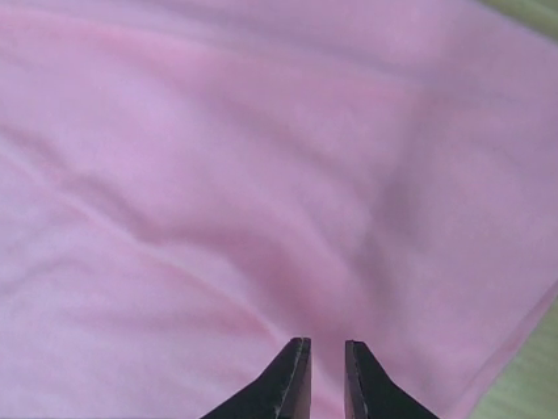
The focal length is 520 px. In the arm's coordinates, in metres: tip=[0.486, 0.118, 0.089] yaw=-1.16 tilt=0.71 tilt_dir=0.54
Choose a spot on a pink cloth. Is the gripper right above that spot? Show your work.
Pink cloth: pixel (179, 171)
Going straight down, the gripper lands at: (345, 302)
Offset right in the picture ~ -0.070 m
Offset up in the picture ~ 0.054 m
Picture right, in the arm's axes = (cos(yaw), sin(yaw)) = (cos(-1.16), sin(-1.16)) = (0.399, -0.917)
Picture up, in the arm's axes = (-sin(yaw), cos(yaw)) = (0.917, 0.399)
Move = offset right * picture right + offset up * picture up = -0.070 * (0.399, -0.917) + 0.054 * (0.917, 0.399) = (0.022, 0.086) m
New position = tip + move = (0.486, 0.118) + (0.022, 0.086) = (0.508, 0.204) m
Length of the move = sqrt(0.022**2 + 0.086**2) = 0.089 m
Lined up (within 0.02 m)? 0.089 >= 0.02, so no
